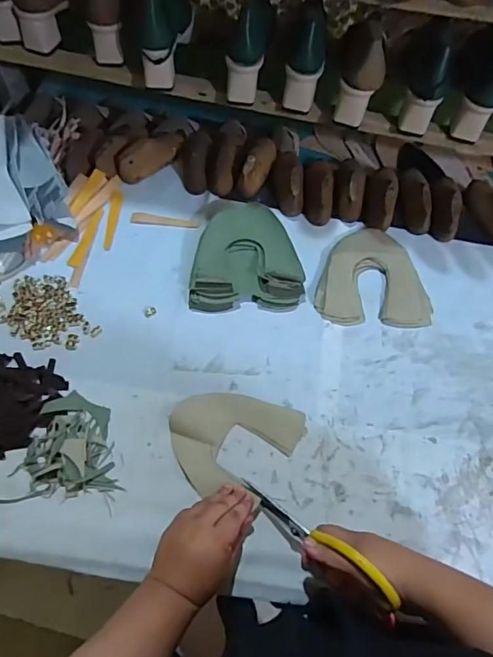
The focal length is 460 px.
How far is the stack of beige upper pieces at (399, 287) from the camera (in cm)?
72.8
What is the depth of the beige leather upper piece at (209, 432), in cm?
60.7
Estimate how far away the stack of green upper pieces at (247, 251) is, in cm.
72.7
